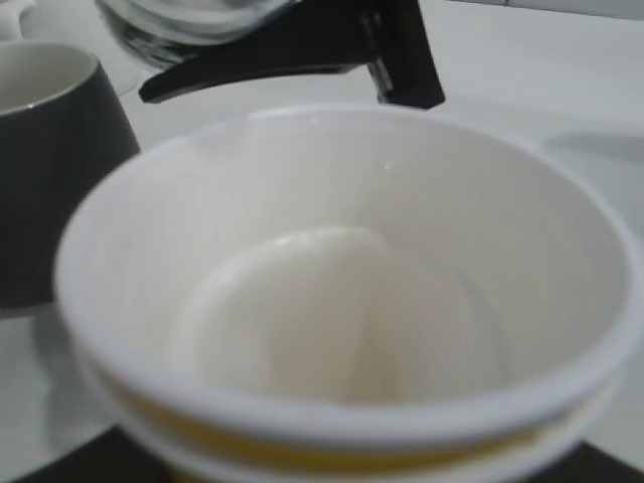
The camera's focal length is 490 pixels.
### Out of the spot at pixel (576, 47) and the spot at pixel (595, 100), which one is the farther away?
spot at pixel (576, 47)

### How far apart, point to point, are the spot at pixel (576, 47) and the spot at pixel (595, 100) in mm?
99

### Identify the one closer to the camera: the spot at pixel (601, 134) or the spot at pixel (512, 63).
spot at pixel (601, 134)

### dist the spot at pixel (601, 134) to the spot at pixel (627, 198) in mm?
66

